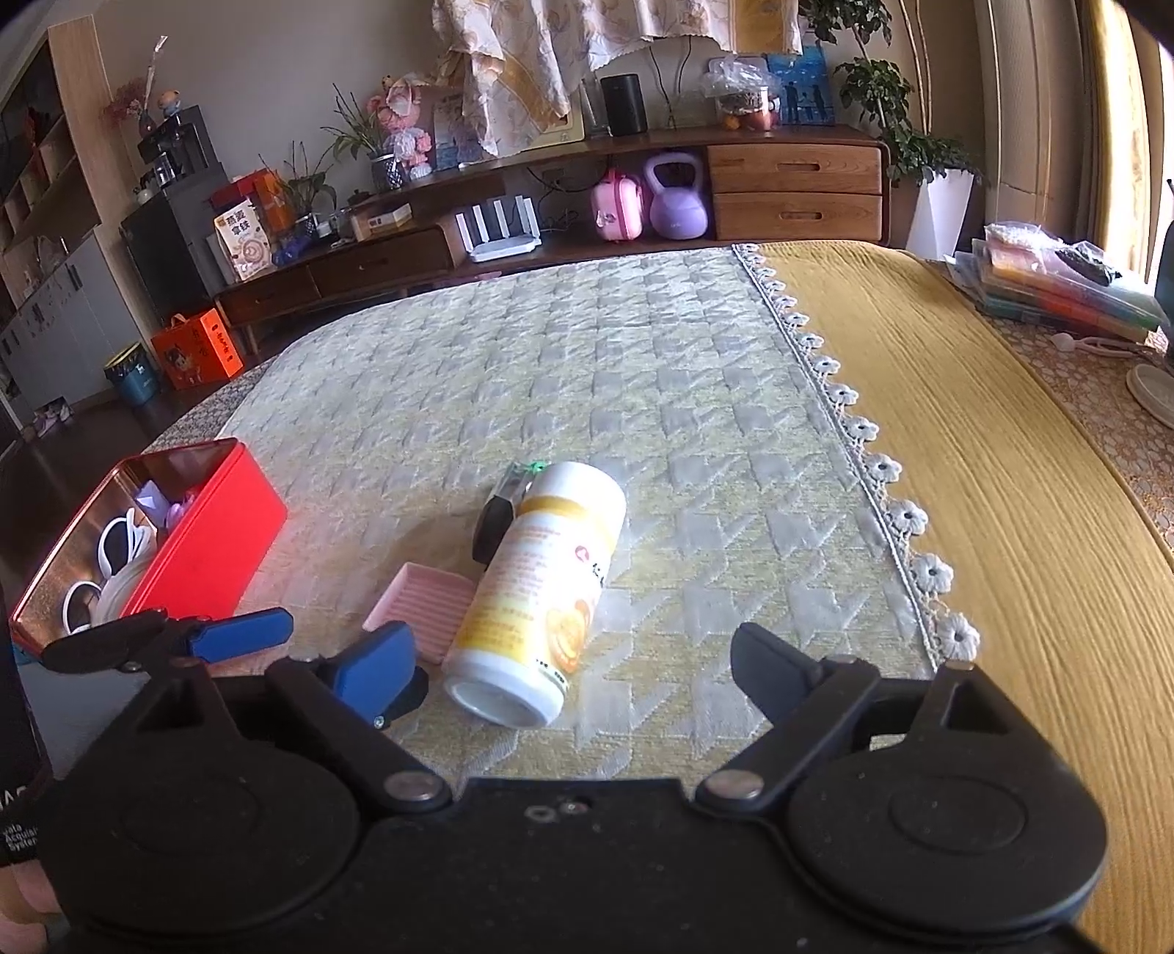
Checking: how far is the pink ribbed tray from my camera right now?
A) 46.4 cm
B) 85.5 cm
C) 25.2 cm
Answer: C
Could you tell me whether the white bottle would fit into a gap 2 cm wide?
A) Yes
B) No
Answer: B
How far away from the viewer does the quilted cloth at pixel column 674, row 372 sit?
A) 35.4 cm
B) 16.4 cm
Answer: A
